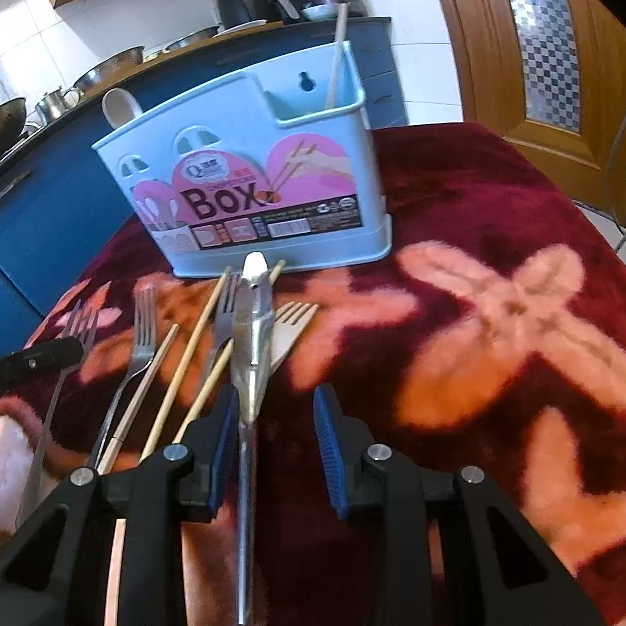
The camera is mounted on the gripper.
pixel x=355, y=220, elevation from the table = 2.6 cm
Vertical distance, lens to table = 13.0 cm
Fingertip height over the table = 1.9 cm
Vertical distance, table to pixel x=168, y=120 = 12.3 cm
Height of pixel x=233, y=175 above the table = 7.5 cm
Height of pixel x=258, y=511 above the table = 0.0 cm
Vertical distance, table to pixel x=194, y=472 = 5.8 cm
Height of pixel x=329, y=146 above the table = 7.8 cm
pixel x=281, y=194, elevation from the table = 5.4 cm
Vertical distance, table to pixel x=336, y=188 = 5.2 cm
